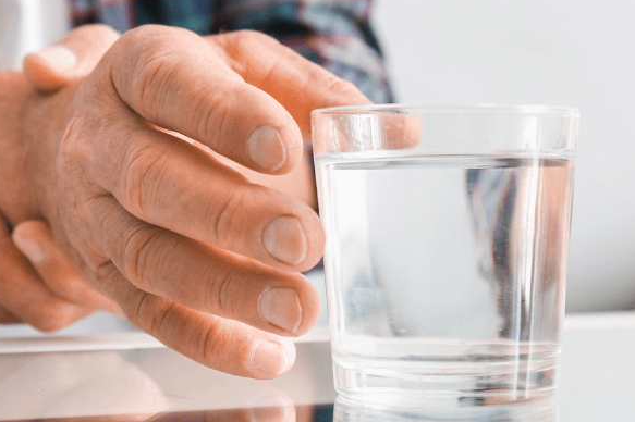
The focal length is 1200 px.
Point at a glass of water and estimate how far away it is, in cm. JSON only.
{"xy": [444, 251], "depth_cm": 36.7}
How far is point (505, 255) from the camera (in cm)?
37.1
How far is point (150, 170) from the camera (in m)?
0.41
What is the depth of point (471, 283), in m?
0.37
